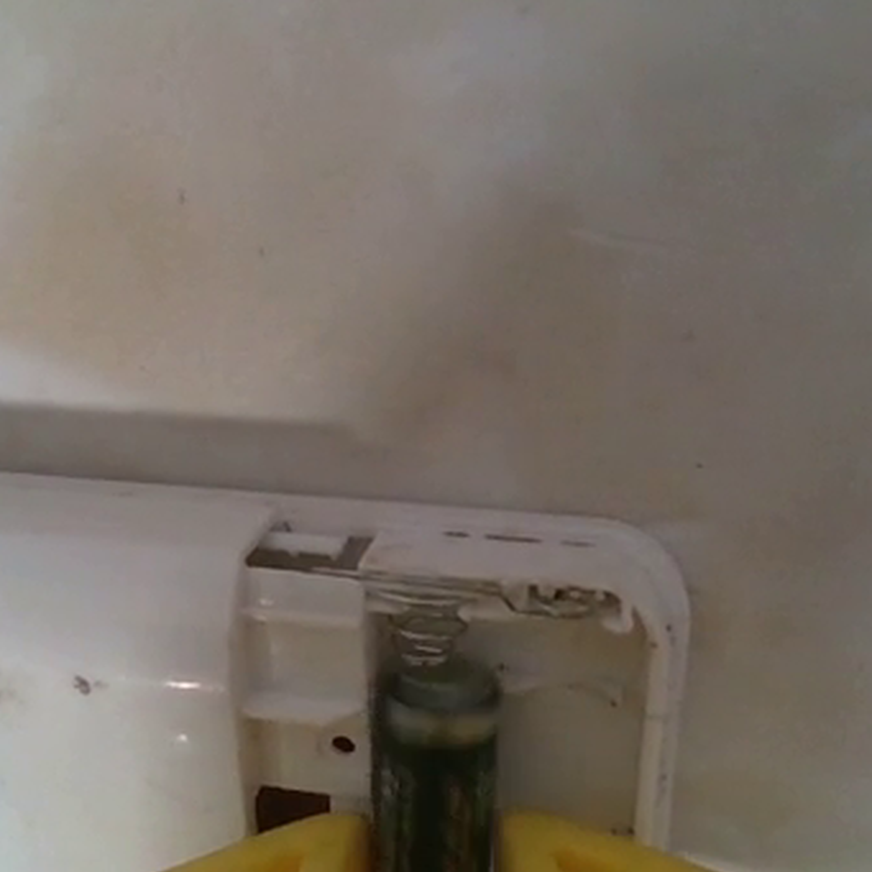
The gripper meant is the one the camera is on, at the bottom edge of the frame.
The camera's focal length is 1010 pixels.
What's the left-right, up-down, front-back correction to get the jaws on the battery at [436, 801]? Answer: right 0.0 cm, up 1.2 cm and back 0.5 cm
In this picture, how far from the camera is the spring at [423, 609]? Answer: 8.3 cm
To aim at the spring at [423, 609], where should the TCP go, across and up or down? Answer: left 0.1 cm and up 2.6 cm
